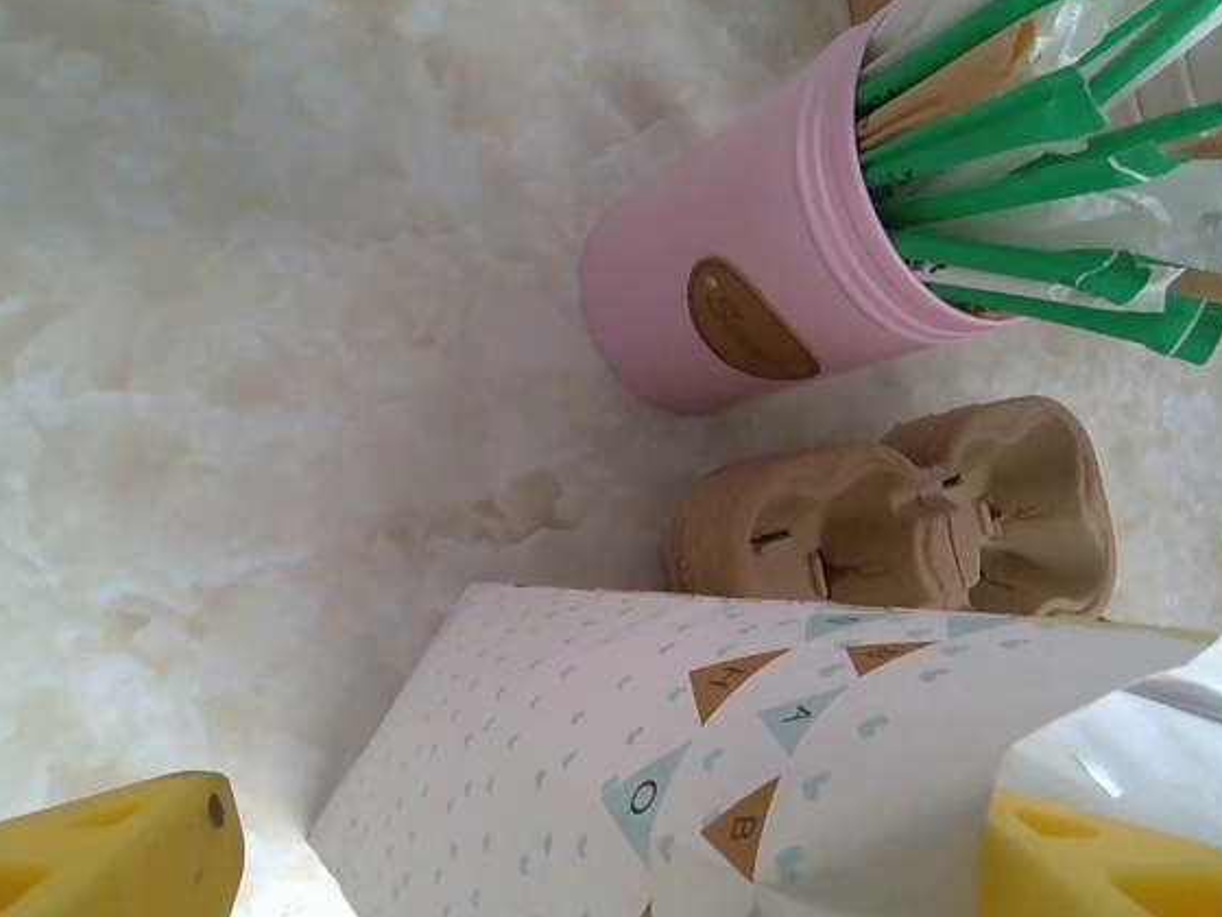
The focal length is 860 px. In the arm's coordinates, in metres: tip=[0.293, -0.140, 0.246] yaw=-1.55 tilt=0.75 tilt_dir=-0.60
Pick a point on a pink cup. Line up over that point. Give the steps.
Pink cup: pixel (751, 282)
Going straight down, the gripper lands at: (253, 681)
Gap right in the picture ≈ 0.132 m
Gap up in the picture ≈ 0.132 m
Picture right, in the arm's axes = (cos(yaw), sin(yaw)) = (cos(-1.55), sin(-1.55)) = (0.021, -1.000)
Picture up, in the arm's axes = (-sin(yaw), cos(yaw)) = (1.000, 0.021)
Move = gap right × picture right + gap up × picture up = 0.132 × (0.021, -1.000) + 0.132 × (1.000, 0.021) = (0.135, -0.129) m
Target = tip + move = (0.293, -0.140) + (0.135, -0.129) = (0.428, -0.269) m
Length of the move = √(0.135² + (-0.129)²) = 0.187 m
Lined up already (within 0.02 m)? 0.187 ≥ 0.02, so no
